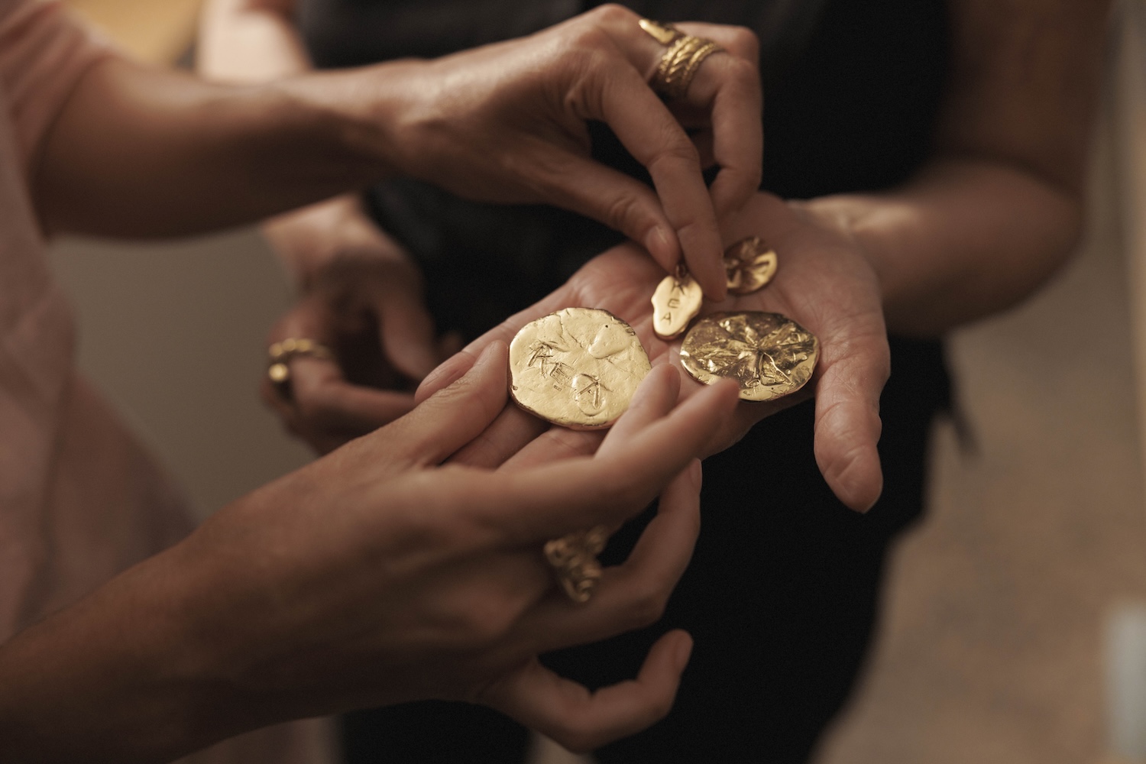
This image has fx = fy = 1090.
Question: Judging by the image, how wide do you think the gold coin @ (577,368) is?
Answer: about 0.04 m

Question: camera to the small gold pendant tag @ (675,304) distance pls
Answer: about 0.32 m

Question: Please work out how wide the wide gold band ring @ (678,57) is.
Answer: about 0.02 m

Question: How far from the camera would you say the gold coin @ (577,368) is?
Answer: about 0.29 m

